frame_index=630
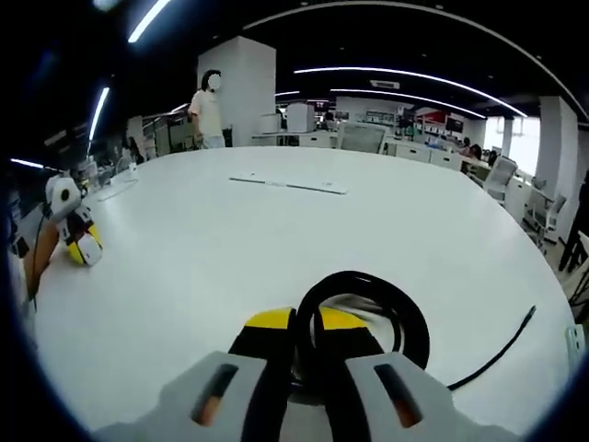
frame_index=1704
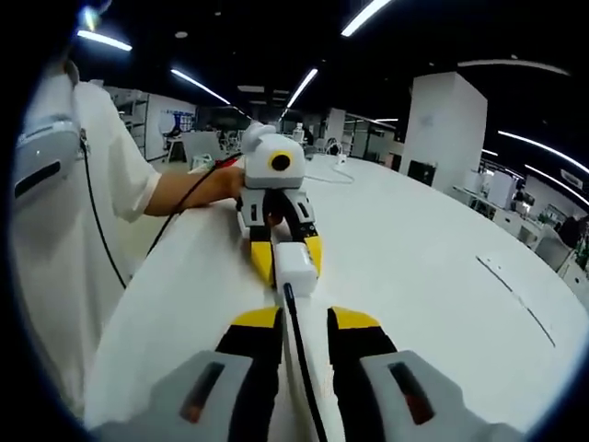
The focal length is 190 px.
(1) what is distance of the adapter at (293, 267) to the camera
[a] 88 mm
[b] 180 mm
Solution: b
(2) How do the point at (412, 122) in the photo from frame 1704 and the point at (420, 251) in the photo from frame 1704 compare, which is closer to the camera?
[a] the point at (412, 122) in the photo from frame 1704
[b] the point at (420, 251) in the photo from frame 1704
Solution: b
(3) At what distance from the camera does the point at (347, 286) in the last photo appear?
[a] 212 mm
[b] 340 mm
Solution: a
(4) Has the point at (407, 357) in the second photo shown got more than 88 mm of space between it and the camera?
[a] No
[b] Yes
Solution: a
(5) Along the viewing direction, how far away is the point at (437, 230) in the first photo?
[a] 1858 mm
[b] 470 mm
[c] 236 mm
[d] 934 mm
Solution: c
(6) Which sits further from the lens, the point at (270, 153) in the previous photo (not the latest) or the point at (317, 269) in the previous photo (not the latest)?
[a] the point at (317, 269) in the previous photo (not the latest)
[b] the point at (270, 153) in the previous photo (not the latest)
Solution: b
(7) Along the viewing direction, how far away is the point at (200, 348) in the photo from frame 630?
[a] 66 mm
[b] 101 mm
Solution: b
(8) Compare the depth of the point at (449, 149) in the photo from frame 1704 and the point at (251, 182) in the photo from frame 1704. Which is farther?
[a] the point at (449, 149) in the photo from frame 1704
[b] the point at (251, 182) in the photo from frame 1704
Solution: a
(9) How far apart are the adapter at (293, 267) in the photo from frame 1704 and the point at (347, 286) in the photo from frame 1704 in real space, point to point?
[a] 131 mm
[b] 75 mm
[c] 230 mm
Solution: b
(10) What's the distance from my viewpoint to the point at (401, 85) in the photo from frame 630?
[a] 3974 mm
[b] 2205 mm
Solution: a
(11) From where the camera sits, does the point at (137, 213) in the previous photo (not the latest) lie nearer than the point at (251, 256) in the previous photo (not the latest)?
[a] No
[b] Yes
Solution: a
